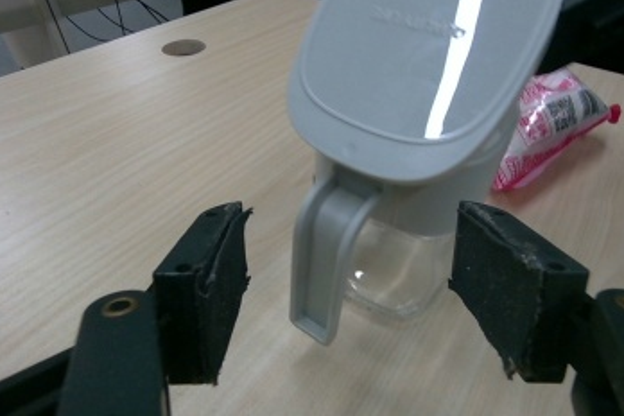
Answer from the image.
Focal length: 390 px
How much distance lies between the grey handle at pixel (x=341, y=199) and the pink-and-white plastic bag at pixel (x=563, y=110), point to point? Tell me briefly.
My estimate is 8.8 inches.
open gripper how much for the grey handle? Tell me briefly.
Best guess: 0.9 inches.
